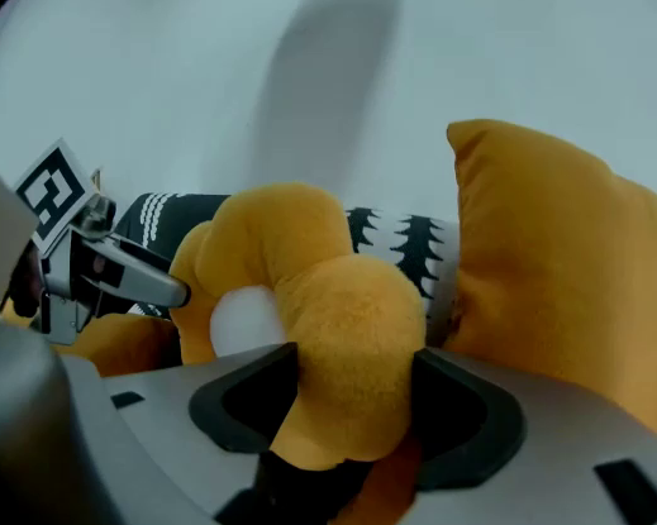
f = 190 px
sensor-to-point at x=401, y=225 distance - 16 cm
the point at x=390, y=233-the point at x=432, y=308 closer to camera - The point at x=432, y=308
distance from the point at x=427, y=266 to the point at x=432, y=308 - 3 cm
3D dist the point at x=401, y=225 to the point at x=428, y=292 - 7 cm
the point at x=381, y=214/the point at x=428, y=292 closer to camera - The point at x=428, y=292
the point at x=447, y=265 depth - 14 cm
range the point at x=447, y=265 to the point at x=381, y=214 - 8 cm
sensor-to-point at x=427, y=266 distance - 14 cm
